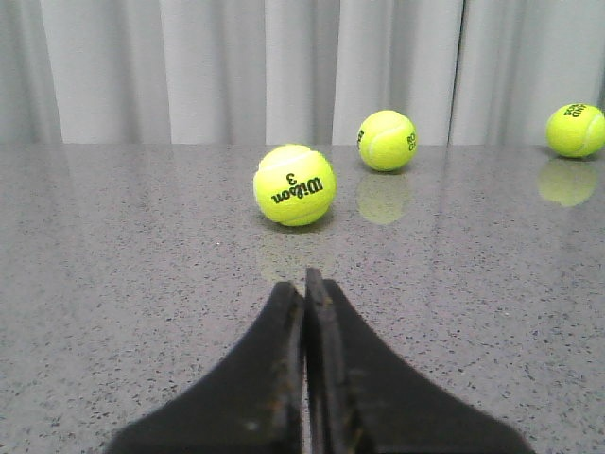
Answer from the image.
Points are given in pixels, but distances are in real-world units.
Could you work out the distance between pixel [371, 357] and pixel [106, 78]? Roughly is fine.
Going straight from pixel [371, 357] to pixel [106, 78] covers 68 cm.
Determine whether pixel [163, 22] or pixel [45, 433] is closer to the camera.
Comparing pixel [163, 22] and pixel [45, 433], the smaller distance from the camera belongs to pixel [45, 433].
Pixel [447, 30] vs pixel [62, 430]: how much deeper into the scene is the first? Roughly is fine.
The range offset of pixel [447, 30] beyond pixel [62, 430] is 40 cm.
Find the distance between pixel [371, 357] and the camera. Roughly is fine.
Relative to the camera, pixel [371, 357] sits at a depth of 8 cm.
How far does pixel [343, 335] lie from the point of view of this shot? Roughly is fine.
The camera's distance to pixel [343, 335] comes out to 9 cm.
Find the depth of pixel [106, 78]. Roughly is fine.
Seen from the camera, pixel [106, 78] lies at a depth of 66 cm.
